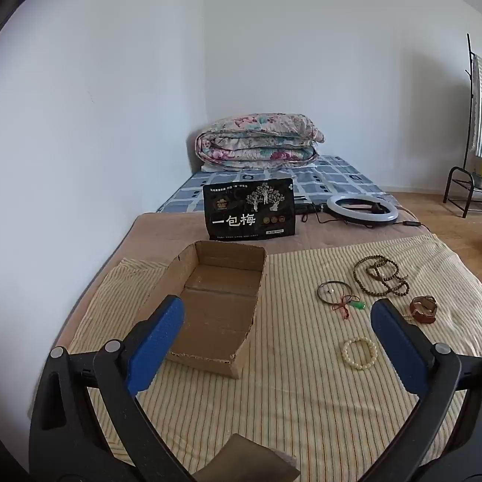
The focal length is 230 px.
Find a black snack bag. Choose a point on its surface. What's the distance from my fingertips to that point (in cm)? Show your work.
Where the fingertips would meet: at (274, 294), depth ≈ 13.1 cm
Black snack bag: at (242, 210), depth ≈ 58.5 cm
Forward = object depth - fingertip depth = 58.5 - 13.1 = 45.4 cm
Right of the fingertips ≈ -8.5 cm
Down from the fingertips ≈ -9.7 cm
Total distance = √(forward² + right² + down²) = √(45.4² + (-8.5)² + (-9.7)²) = 47.2 cm
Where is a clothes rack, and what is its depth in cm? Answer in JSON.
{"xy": [469, 184], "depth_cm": 144.7}
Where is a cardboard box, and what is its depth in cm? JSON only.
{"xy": [215, 278], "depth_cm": 45.5}
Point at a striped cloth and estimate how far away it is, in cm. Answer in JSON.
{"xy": [296, 400], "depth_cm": 24.7}
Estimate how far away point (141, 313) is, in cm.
29.9
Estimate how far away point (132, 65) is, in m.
0.509
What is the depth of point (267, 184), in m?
0.576
